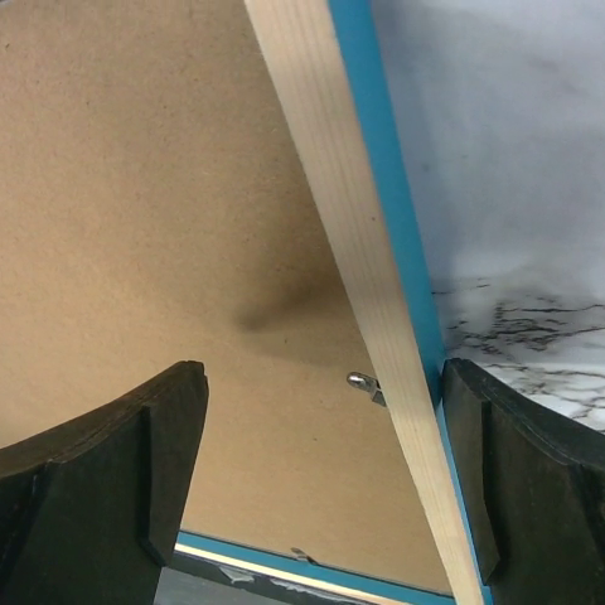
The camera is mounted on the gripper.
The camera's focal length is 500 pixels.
### For the blue strip located at 274,561, what's the left/right correction for the gripper (cm)? Round it. Leave out the unit. Count right as positive.
-4

### What's the distance from the claw tips to the metal clip located at 367,385 (cm)? Round it. Leave out the unit.
2

